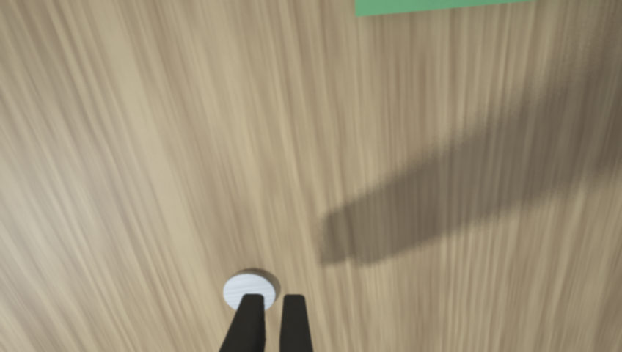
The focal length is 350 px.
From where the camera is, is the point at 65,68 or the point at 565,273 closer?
the point at 65,68

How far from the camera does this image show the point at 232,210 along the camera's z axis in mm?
120

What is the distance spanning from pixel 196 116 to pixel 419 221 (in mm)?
82

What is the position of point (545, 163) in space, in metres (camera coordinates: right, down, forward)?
(0.076, -0.004, 0.113)

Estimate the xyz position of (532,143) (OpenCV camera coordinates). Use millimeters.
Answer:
(70, -10, 110)

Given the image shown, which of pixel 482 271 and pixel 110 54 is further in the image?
pixel 482 271

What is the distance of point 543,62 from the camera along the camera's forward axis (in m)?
0.100

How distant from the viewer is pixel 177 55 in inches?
3.88

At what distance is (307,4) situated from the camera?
9.3cm

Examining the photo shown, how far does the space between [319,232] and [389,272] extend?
0.106ft

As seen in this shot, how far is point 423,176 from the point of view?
11.5 centimetres

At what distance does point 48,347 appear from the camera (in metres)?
0.147

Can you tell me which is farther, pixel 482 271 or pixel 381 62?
pixel 482 271

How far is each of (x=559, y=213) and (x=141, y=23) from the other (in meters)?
0.146

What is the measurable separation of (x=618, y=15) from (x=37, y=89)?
166 millimetres

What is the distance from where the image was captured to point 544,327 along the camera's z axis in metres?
0.143

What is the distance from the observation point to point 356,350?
14.9 cm

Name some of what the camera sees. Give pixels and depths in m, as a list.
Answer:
- coin (249, 285): 0.131 m
